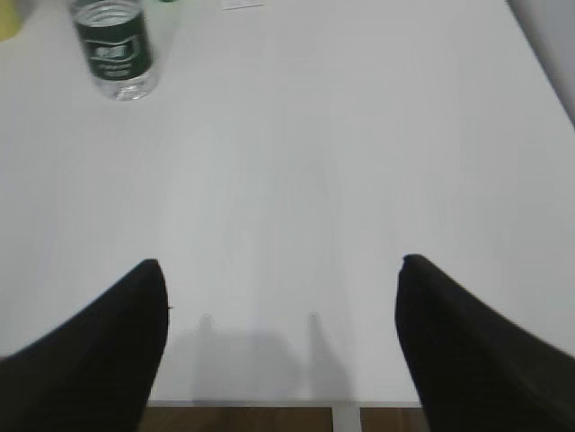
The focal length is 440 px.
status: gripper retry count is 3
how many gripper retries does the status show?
the status shows 3 retries.
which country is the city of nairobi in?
nairobi is in kenya.
Which has the larger distance to the camera, the point at (x=113, y=48) or the surface at (x=30, y=253)?
The point at (x=113, y=48).
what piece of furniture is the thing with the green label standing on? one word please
table
Depth reading at the surface at (x=97, y=89), in inches?
16.9 in.
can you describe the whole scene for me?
a mostly empty white tabletop fills the view, with two dark gripper fingers reaching in from the bottom corners. near the top left there's a clear bottle with a dark green label, and bits of yellow and green things are cut off at the top edge. a strip of brown floor shows below the table's near edge.
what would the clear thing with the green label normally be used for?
holding a drink
